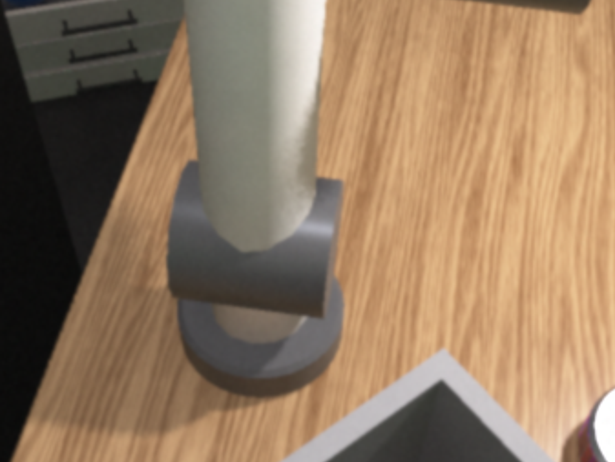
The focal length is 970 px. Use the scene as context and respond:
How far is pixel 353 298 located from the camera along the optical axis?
70.9 cm

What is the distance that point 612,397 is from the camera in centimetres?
62.2

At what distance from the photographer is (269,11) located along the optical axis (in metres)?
0.44

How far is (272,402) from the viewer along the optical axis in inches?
25.76

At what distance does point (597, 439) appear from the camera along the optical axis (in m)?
0.60

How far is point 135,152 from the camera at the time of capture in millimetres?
793
